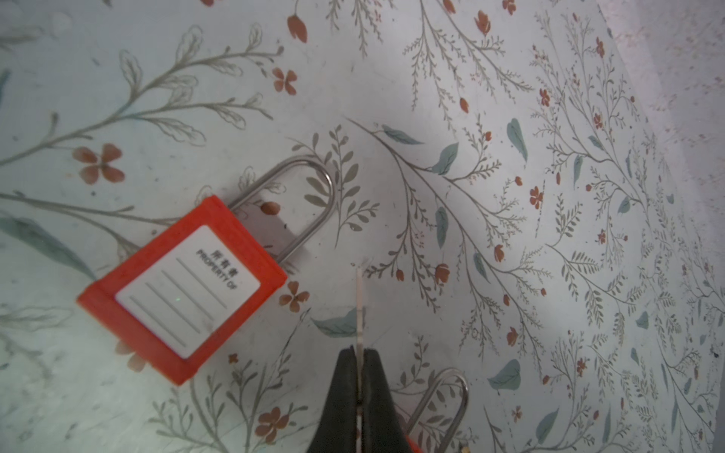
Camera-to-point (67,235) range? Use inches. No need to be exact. 3
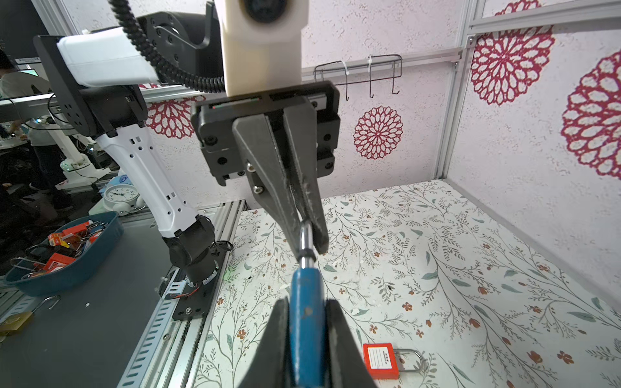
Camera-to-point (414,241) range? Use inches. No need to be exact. 21
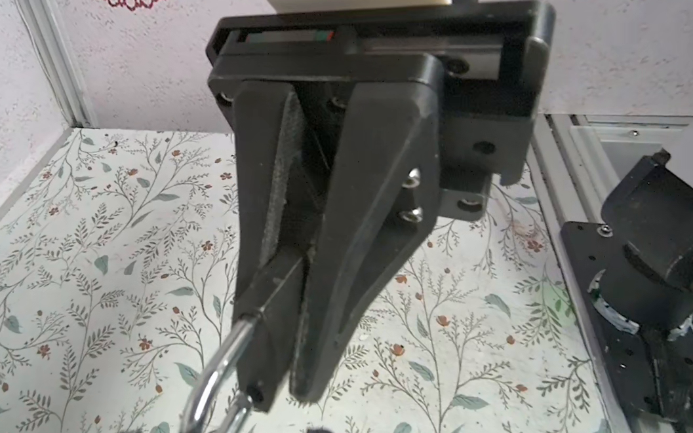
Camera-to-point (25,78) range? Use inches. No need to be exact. 24
